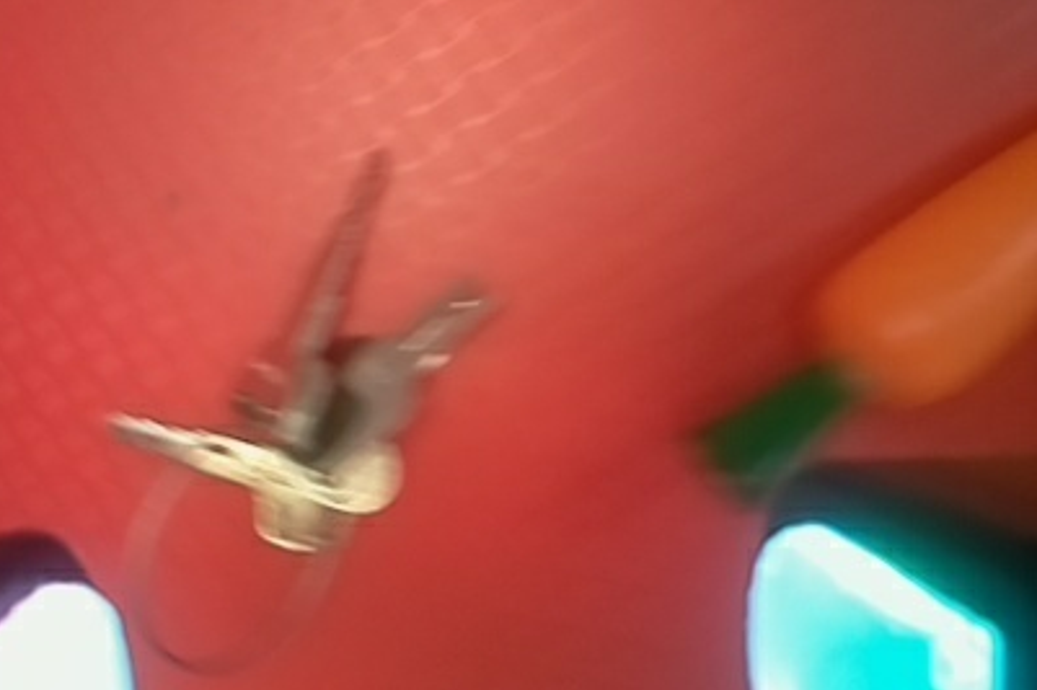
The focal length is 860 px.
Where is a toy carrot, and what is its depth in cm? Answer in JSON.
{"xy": [996, 280], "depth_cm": 14.3}
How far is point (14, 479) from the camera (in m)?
0.19
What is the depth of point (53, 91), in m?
0.18
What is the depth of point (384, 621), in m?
0.18
